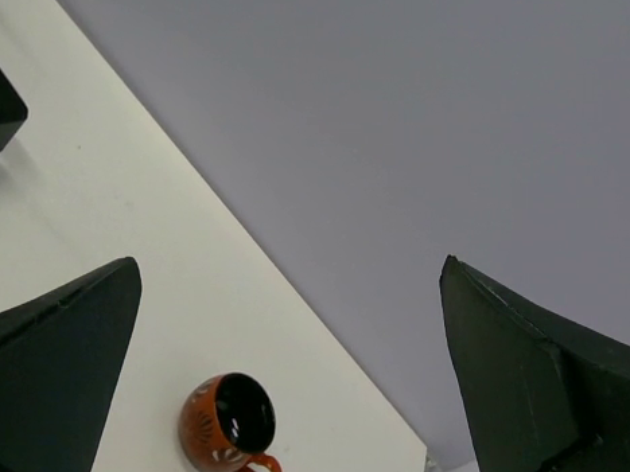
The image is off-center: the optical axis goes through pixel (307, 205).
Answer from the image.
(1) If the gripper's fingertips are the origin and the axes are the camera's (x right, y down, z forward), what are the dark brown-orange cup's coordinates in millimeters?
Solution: (-66, 172, 357)
